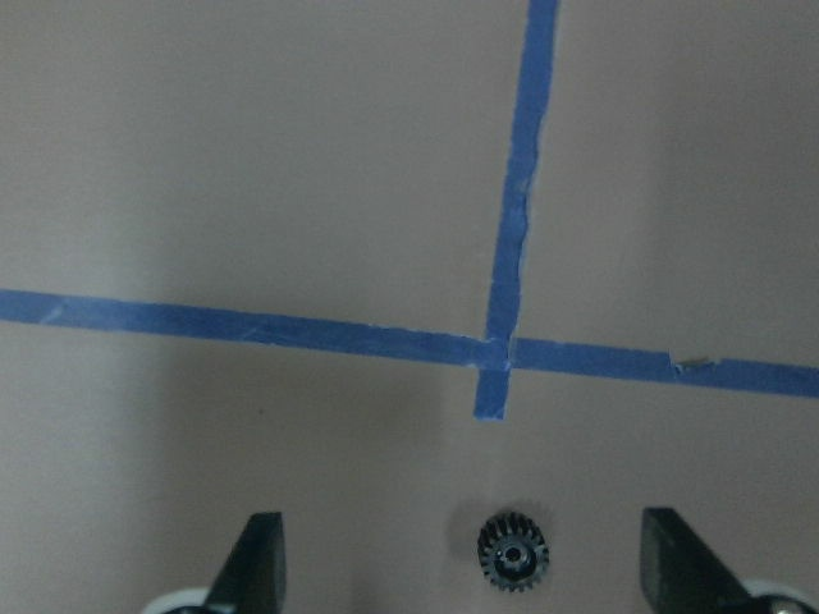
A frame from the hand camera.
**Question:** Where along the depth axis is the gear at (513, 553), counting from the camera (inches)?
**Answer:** 7.5 inches

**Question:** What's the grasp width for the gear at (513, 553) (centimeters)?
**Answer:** 2.1 centimeters

